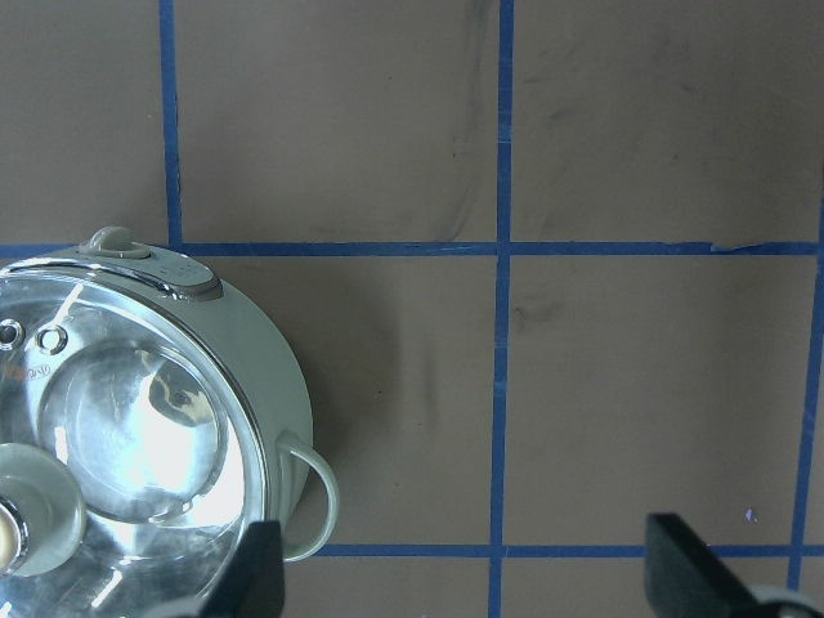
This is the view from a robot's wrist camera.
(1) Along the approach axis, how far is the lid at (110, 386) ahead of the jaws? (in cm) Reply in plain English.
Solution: 20.2 cm along the approach axis.
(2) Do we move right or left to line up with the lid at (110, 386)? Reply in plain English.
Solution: Pretty sure it's left.
